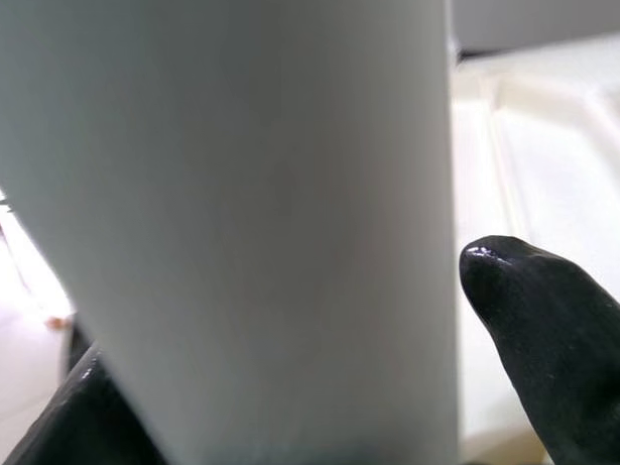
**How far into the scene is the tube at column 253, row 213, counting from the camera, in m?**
The tube at column 253, row 213 appears at a camera distance of 0.06 meters.

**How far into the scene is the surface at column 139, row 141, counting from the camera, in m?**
The surface at column 139, row 141 appears at a camera distance of 0.05 meters.

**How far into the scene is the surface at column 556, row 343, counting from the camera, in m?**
The surface at column 556, row 343 appears at a camera distance of 0.06 meters.

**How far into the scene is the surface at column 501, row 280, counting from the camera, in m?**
The surface at column 501, row 280 appears at a camera distance of 0.08 meters.

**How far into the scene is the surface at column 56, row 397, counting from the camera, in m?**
The surface at column 56, row 397 appears at a camera distance of 0.07 meters.

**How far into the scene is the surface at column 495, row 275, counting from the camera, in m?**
The surface at column 495, row 275 appears at a camera distance of 0.08 meters.

